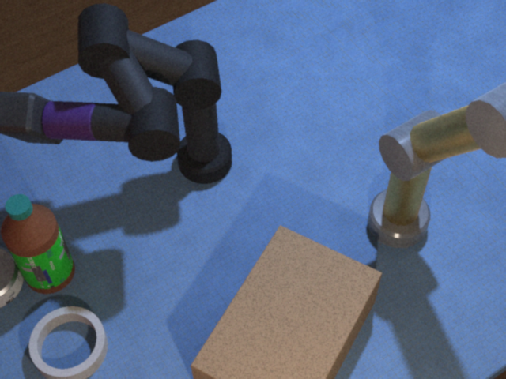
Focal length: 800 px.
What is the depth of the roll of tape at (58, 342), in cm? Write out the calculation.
Actual size ≈ 9.9 cm
Edge pixels: (29, 342), (107, 342)
Size in the image = 107 - 29 = 78 px
Distance from the camera = focal length × actual size / size in the image = 800 × 9.9 / 78 = 101.5 cm
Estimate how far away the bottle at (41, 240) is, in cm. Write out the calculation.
Actual size ≈ 6.8 cm
Edge pixels: (11, 255), (60, 231)
Size in the image = √((60 - 11)² + (255 - 231)²) = 55 px
Distance from the camera = focal length × actual size / size in the image = 800 × 6.8 / 55 = 98.9 cm
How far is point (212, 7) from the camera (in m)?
1.387
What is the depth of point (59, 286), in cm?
107.5
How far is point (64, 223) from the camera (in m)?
1.144
